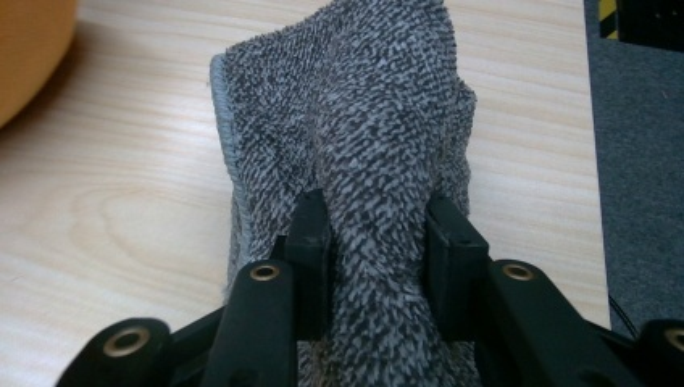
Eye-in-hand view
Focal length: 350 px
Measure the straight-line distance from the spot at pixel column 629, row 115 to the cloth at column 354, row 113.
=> about 1.244 m
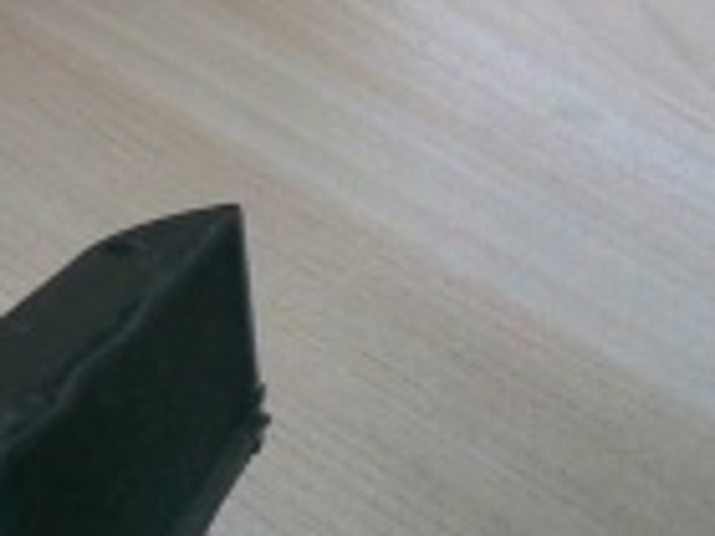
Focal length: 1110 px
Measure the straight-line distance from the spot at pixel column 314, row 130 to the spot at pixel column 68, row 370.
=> about 0.118 m
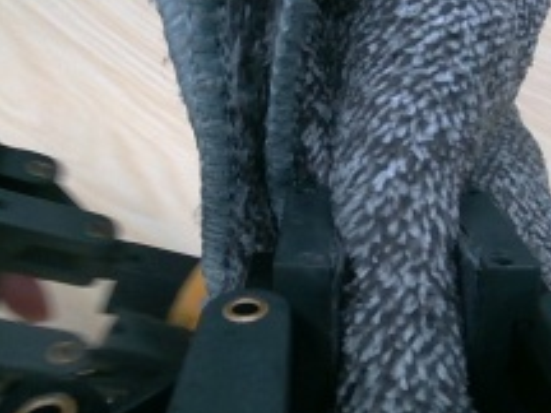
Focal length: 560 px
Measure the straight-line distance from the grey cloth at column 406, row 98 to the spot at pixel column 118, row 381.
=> about 0.073 m
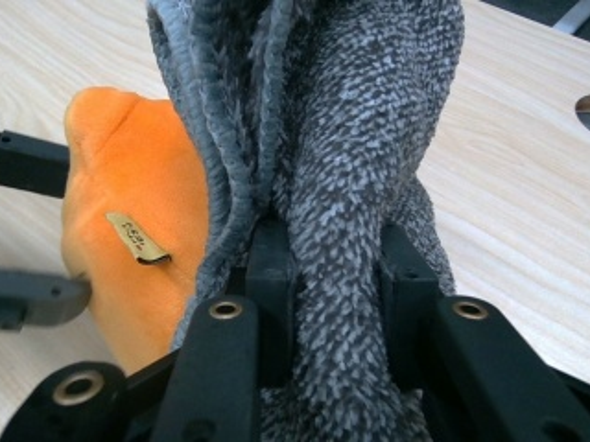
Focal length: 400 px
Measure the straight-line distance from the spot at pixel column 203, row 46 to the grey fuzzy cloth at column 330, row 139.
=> about 0.031 m
